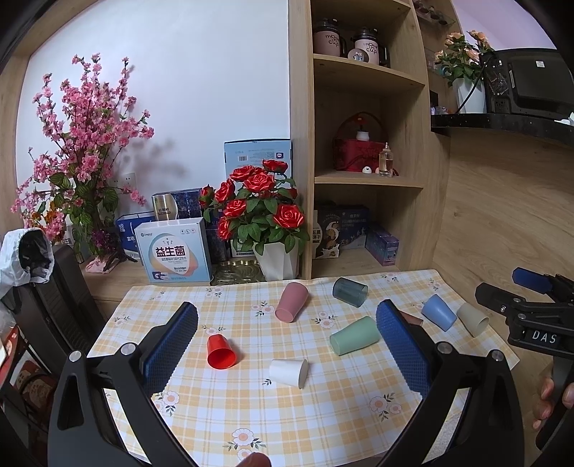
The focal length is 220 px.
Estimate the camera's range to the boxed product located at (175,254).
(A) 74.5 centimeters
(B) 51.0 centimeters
A
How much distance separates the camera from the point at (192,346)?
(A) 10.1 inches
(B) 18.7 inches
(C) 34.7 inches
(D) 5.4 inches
B
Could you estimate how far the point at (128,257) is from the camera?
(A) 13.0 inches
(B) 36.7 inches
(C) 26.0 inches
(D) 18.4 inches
B
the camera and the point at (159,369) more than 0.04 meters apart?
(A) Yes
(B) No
A
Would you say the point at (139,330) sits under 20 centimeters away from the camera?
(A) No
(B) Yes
A
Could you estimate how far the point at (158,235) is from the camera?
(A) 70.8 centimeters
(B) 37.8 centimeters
A
